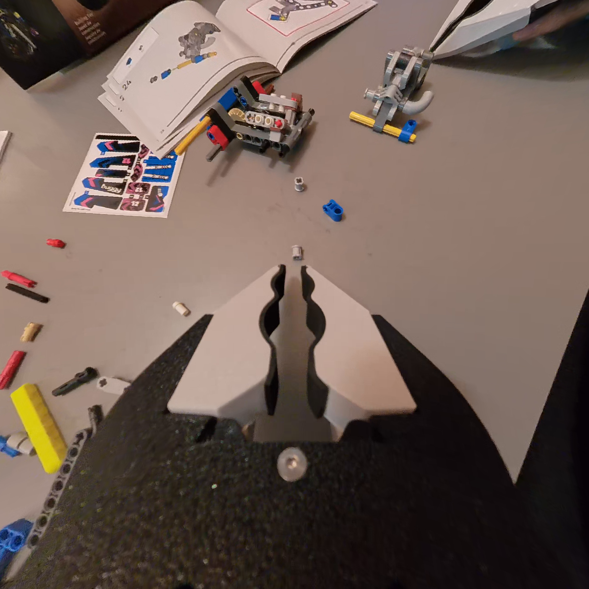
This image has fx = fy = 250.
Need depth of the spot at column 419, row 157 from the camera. 0.191 m
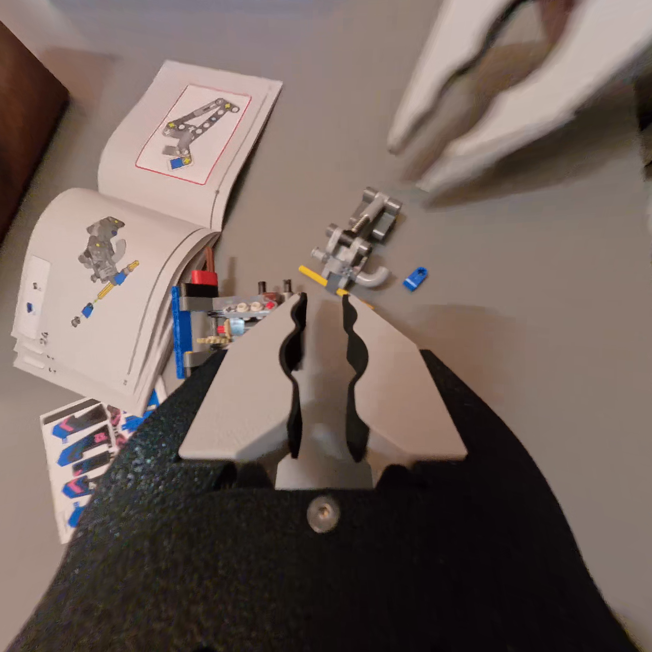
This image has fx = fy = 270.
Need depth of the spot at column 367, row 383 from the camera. 0.083 m
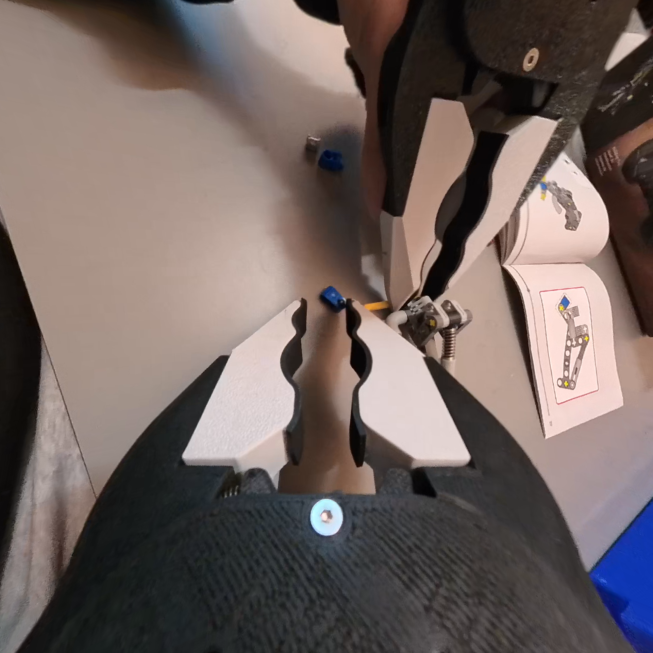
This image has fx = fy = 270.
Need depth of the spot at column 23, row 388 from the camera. 0.118 m
